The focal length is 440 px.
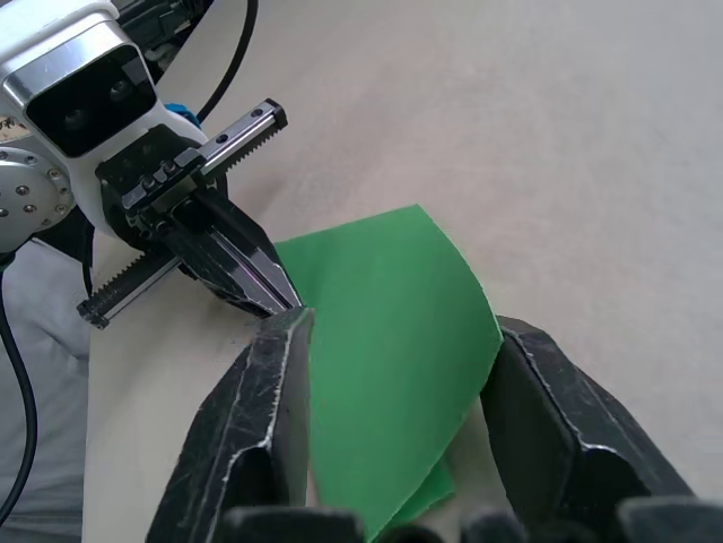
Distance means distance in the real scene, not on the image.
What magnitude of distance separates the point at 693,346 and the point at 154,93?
17.1 centimetres

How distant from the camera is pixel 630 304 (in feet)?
0.32

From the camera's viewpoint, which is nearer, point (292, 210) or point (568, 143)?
point (568, 143)

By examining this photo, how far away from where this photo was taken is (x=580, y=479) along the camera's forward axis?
0.198ft

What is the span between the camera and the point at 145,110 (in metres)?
0.15

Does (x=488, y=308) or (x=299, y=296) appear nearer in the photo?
(x=488, y=308)

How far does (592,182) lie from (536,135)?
2.7cm

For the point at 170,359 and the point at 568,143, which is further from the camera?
the point at 170,359

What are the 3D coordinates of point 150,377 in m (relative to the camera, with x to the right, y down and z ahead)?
(-0.095, 0.049, 0.198)

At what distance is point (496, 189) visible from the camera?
0.13 m

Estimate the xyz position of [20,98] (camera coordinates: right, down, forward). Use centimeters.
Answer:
(-9.7, -4.8, 12.4)

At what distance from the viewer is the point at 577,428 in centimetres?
6.1

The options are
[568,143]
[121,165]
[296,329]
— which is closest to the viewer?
[296,329]

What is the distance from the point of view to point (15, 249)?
236 mm

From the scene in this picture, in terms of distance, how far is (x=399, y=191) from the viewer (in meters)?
0.16

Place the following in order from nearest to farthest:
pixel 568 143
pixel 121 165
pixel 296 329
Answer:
pixel 296 329, pixel 568 143, pixel 121 165

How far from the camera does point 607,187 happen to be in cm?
11.3

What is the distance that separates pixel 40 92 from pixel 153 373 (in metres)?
0.12

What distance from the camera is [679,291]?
3.64 inches

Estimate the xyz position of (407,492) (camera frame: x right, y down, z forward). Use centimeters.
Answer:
(1.0, 4.8, 9.4)

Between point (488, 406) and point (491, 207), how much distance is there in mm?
66
